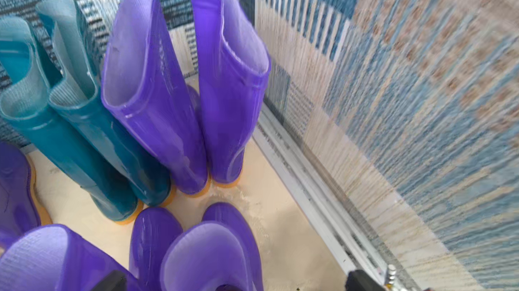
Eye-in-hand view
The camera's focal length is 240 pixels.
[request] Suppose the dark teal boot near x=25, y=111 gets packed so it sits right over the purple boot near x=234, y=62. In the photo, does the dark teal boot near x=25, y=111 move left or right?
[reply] right
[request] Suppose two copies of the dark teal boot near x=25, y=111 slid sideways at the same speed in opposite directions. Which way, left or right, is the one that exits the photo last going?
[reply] right
